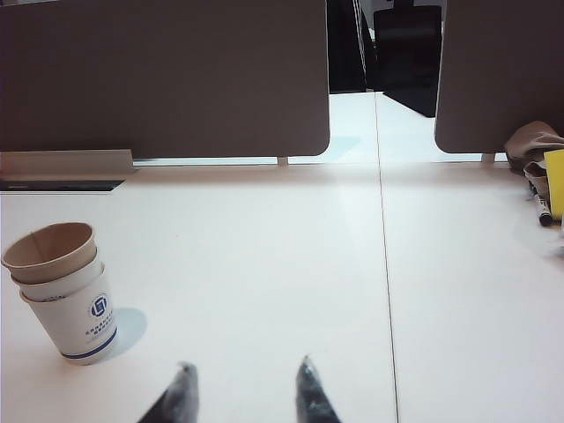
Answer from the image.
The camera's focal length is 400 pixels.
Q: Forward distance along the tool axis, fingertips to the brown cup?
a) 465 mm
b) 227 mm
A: b
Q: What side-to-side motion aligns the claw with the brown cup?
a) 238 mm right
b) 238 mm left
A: b
